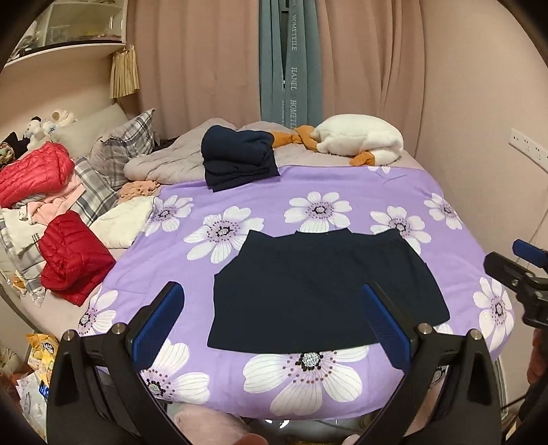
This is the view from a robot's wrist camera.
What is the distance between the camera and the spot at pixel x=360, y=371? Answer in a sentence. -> I'd estimate 30.3 cm.
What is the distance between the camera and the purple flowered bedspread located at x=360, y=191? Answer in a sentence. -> I'd estimate 83.1 cm.
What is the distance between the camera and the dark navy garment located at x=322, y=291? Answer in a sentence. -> I'd estimate 45.7 cm.
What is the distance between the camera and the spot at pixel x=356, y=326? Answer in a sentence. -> I'd estimate 37.7 cm.
